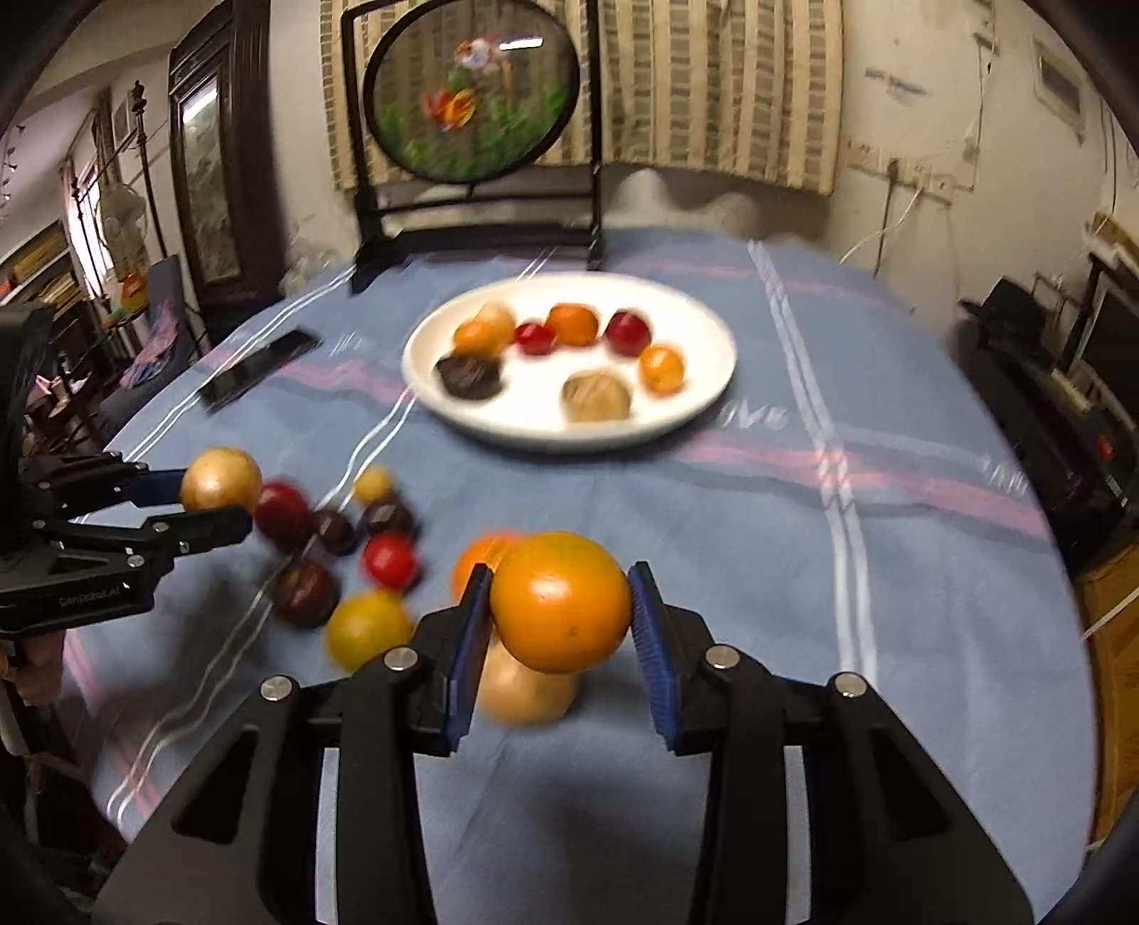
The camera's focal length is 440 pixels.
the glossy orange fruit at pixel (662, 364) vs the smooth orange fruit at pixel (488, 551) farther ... glossy orange fruit
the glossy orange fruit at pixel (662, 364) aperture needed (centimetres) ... 3.3
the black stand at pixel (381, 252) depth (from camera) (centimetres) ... 56.7
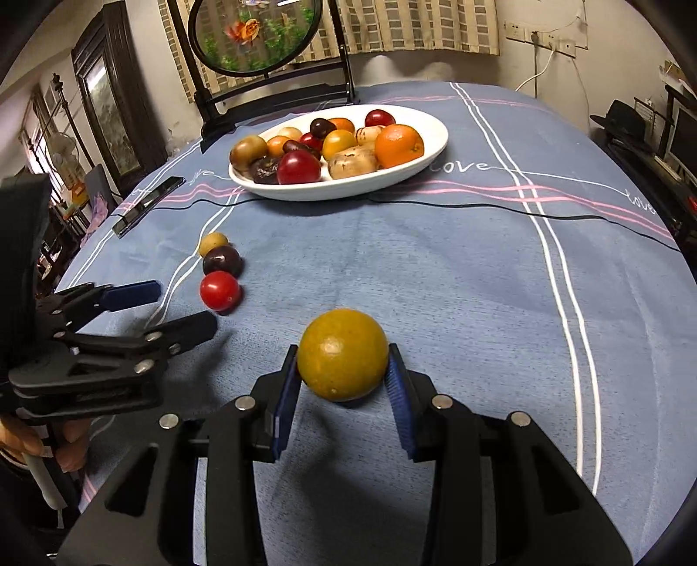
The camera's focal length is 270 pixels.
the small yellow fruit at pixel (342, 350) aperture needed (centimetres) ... 3.7
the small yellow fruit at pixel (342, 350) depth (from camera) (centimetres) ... 9.9
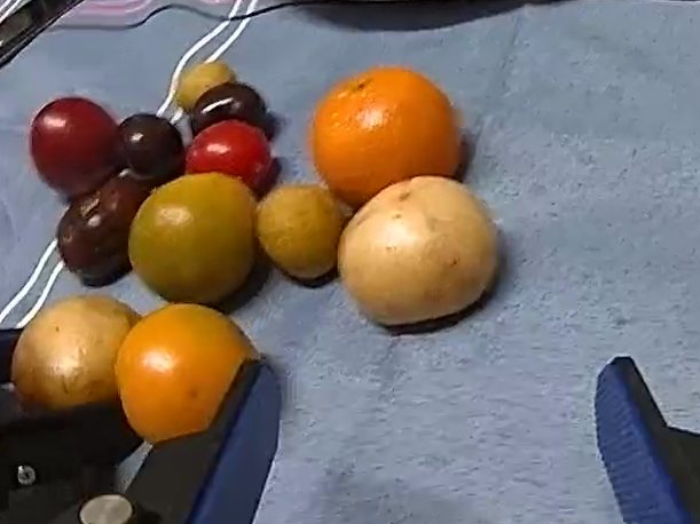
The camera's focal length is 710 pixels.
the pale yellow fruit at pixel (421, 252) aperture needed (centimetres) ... 4.1
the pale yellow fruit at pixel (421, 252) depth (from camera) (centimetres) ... 17.0
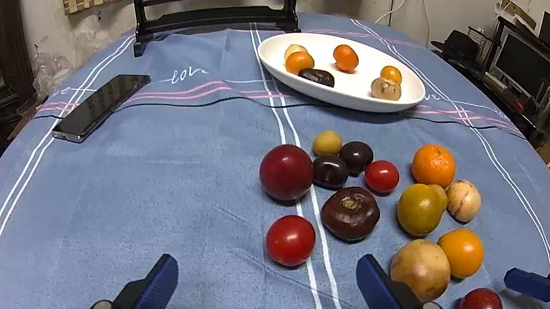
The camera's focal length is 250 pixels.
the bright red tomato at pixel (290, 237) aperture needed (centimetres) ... 3.0
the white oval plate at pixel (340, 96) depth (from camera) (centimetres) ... 25.2
